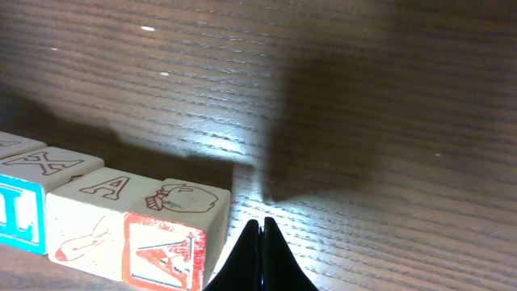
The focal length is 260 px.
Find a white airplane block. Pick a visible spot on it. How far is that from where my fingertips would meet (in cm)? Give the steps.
Where the fingertips would meet: pixel (255, 240), depth ~ 9.5 cm
White airplane block: pixel (42, 169), depth ~ 9.9 cm
Ahead = object depth - fingertip depth = 9.9 - 9.5 = 0.4 cm
Right of the fingertips ~ -8.2 cm
Down from the fingertips ~ -2.5 cm
Distance = sqrt(ahead**2 + right**2 + down**2) = sqrt(0.4**2 + (-8.2)**2 + (-2.5)**2) = 8.6 cm
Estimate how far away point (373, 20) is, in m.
0.086
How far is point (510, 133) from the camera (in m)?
0.088
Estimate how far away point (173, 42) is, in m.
0.100
